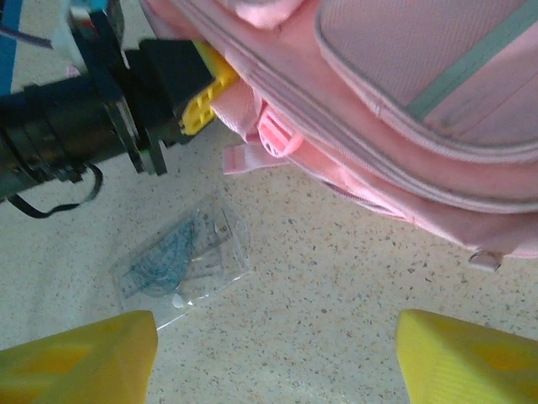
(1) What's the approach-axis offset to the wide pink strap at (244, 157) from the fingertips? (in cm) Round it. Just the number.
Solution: 22
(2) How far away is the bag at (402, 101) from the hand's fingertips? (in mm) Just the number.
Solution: 124
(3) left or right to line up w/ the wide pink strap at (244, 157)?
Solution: left
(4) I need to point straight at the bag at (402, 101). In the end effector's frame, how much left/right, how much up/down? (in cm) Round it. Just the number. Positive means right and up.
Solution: [6, 5]
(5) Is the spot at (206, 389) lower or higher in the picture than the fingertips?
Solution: lower
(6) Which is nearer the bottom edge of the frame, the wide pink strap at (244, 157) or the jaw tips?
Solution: the jaw tips
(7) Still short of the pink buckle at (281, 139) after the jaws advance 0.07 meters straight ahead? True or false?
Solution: true
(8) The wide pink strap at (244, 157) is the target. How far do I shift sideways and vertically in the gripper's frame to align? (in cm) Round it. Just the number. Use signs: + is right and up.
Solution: [-3, -2]
